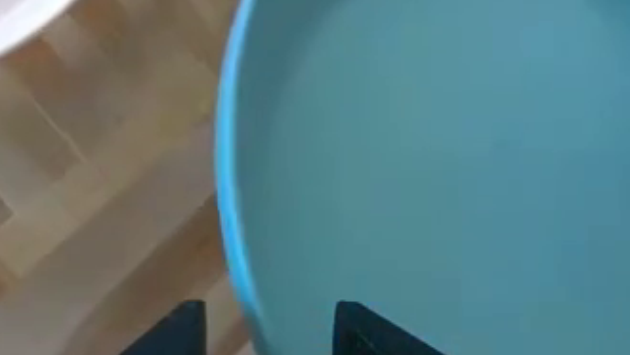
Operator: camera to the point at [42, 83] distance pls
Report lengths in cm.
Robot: 18.3
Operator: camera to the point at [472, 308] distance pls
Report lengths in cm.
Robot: 17.1
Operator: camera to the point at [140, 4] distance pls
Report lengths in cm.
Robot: 20.1
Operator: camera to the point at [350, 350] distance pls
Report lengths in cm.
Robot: 9.6
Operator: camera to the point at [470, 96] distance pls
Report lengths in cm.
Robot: 18.1
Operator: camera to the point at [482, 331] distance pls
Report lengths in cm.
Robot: 17.1
